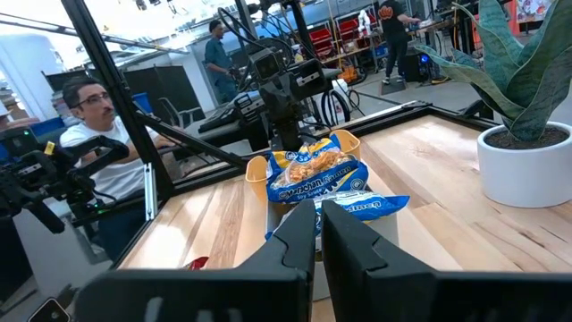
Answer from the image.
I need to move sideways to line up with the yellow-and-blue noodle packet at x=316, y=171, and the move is 18 millimeters right.
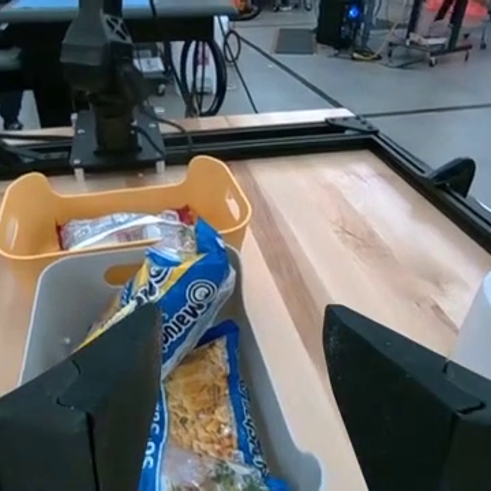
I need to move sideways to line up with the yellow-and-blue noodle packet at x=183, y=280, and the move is 19 millimeters left.
